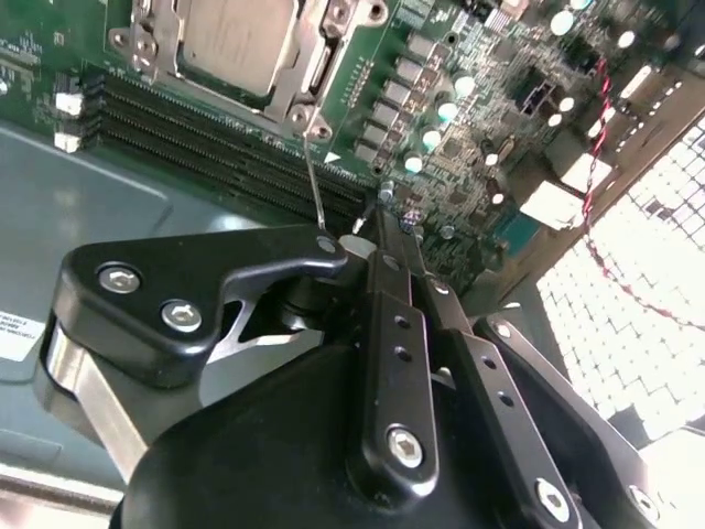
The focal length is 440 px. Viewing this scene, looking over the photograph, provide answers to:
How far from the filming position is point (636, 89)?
6.64 inches

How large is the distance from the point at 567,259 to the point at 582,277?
0.01 m

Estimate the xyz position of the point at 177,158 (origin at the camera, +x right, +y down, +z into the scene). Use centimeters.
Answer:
(-8.7, -5.2, 21.7)

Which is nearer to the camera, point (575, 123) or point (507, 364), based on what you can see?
point (507, 364)

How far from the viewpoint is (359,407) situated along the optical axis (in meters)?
0.07

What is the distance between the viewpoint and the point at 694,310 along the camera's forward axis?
5.15 inches

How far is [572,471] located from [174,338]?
83mm

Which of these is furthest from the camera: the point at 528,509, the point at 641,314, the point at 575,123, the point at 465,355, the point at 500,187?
the point at 500,187

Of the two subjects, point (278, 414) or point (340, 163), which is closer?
point (278, 414)

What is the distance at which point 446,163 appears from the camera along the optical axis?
21.0 centimetres

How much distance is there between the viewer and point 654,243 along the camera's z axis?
0.15 meters

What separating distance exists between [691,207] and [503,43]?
9.3 cm

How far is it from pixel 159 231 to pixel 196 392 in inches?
6.08

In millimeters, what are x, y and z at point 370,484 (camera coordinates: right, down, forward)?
(3, 31, 60)

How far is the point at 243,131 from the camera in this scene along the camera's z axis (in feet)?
0.68

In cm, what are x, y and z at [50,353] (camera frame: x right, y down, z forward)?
(-5.3, 1.6, 7.5)

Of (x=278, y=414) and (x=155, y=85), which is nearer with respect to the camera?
(x=278, y=414)

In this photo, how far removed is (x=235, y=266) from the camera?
8.9 cm

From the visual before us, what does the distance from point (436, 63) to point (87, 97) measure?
153 mm

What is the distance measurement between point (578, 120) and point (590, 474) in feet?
0.50

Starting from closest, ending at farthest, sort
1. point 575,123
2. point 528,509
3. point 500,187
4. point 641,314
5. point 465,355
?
point 528,509 < point 465,355 < point 641,314 < point 575,123 < point 500,187

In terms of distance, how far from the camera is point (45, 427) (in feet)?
0.41

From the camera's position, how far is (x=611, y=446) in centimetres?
8.8
